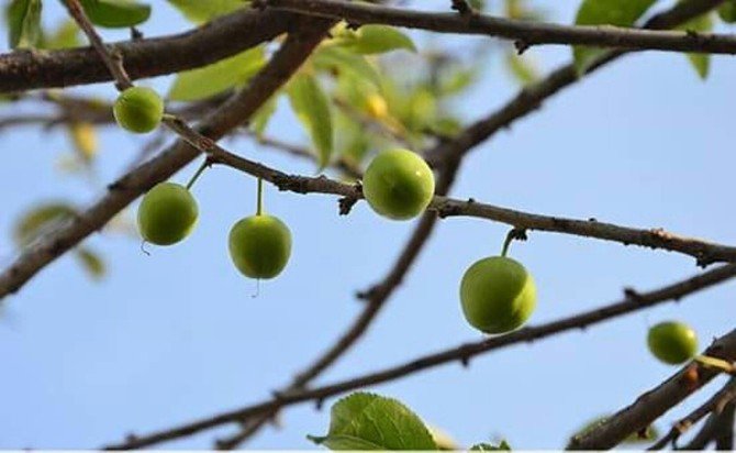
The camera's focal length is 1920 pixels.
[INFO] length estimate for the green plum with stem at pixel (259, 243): 3 cm
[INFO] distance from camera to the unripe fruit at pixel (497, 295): 61 cm
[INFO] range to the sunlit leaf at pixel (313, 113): 86 cm
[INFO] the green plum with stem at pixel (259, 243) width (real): 2 cm
